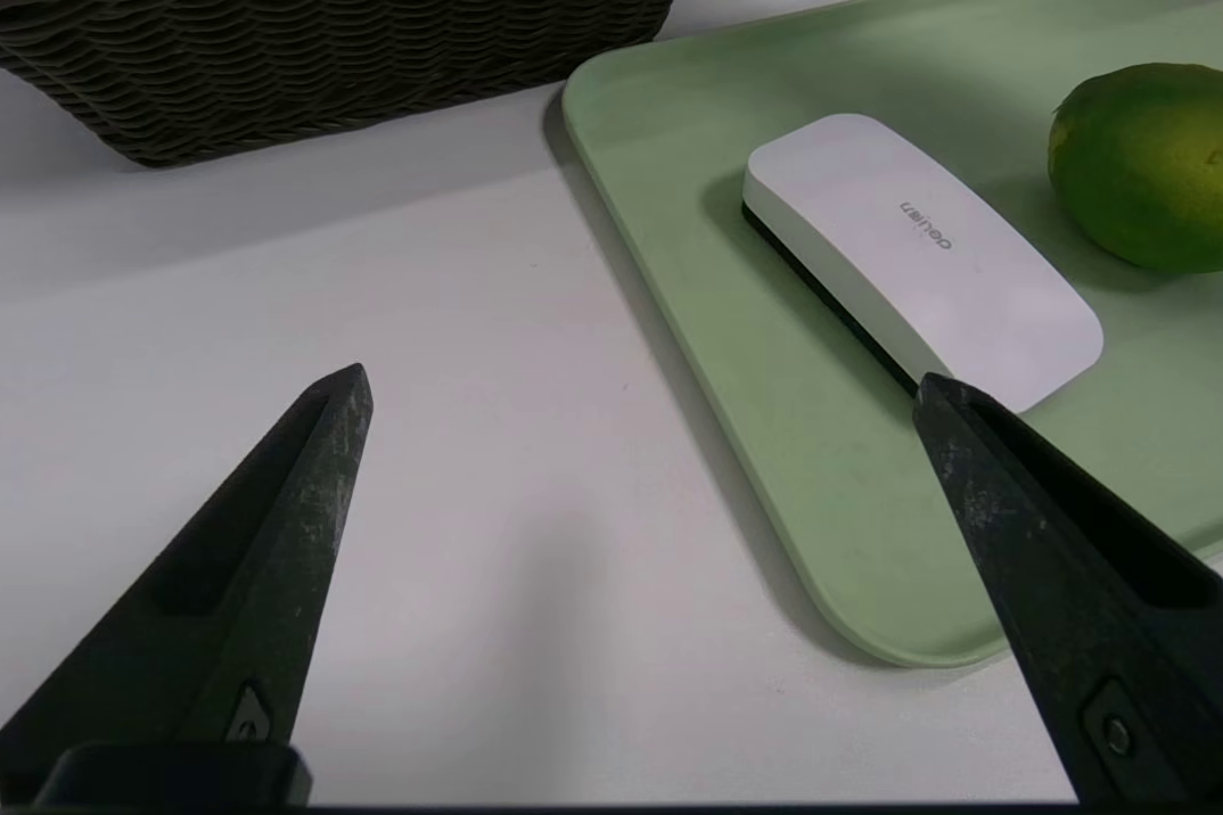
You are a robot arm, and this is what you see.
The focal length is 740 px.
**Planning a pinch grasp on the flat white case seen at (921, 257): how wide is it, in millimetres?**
around 62mm

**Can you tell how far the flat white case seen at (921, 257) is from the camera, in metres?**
around 0.236m

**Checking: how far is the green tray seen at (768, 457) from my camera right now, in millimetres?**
around 236mm

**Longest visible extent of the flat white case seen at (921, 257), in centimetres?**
around 12.7cm

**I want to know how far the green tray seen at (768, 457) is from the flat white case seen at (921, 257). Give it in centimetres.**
around 8.2cm

